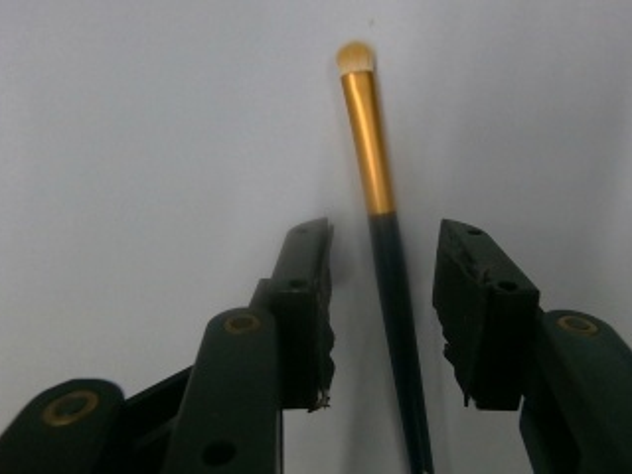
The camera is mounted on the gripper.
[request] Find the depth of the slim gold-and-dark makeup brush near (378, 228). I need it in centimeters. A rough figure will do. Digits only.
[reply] 11
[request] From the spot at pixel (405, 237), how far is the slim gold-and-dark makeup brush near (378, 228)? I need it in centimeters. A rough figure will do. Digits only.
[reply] 1
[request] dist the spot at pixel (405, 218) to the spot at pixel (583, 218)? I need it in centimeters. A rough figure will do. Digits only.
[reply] 5
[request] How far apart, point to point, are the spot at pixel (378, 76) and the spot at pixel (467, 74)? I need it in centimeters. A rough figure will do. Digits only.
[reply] 2
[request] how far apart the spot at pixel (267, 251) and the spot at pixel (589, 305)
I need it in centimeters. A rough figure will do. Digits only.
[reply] 9
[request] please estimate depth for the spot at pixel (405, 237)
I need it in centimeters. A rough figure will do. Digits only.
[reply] 11
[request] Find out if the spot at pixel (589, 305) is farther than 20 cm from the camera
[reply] Nope.
